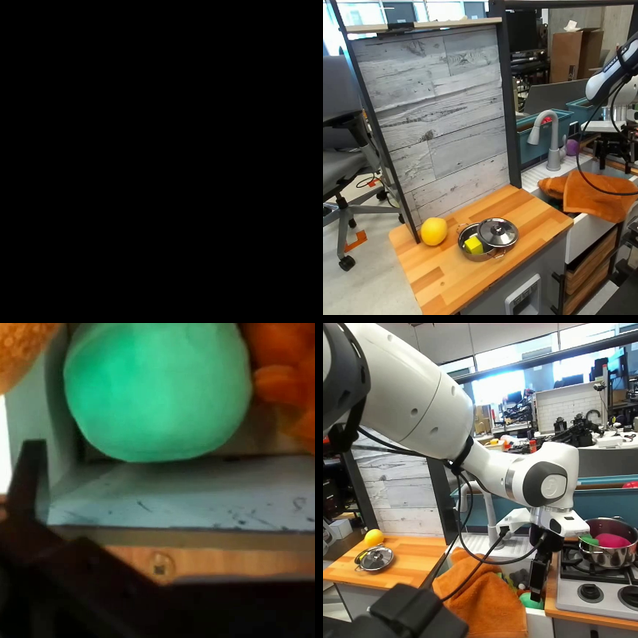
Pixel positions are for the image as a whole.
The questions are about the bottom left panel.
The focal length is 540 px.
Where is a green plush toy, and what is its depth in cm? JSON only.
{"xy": [158, 374], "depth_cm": 17.6}
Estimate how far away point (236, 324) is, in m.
0.199
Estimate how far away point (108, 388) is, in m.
0.185
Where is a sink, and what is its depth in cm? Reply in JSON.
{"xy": [184, 499], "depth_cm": 18.2}
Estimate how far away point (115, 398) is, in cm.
18.4
